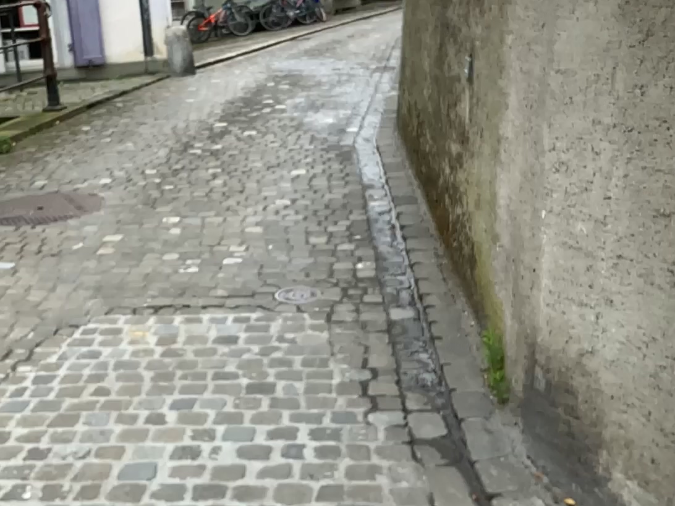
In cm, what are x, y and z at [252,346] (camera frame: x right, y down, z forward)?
(-31, 34, 359)

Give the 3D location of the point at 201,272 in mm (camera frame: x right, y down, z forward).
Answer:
(-604, 85, 4400)

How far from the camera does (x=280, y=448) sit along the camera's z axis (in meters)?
2.86

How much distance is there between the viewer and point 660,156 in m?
2.12

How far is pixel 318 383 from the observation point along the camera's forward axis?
3.28 meters

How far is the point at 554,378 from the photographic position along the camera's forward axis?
8.40ft

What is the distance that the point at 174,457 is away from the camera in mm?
2816

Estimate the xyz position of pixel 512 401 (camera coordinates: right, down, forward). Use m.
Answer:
(0.49, 0.42, 2.88)

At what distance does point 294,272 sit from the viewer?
14.3ft

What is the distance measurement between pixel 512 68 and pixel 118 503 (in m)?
1.57

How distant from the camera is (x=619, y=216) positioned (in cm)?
226

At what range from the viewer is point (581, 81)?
235cm

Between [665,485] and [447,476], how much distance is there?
662 millimetres

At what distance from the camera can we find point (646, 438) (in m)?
2.21

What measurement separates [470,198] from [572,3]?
4.30 ft
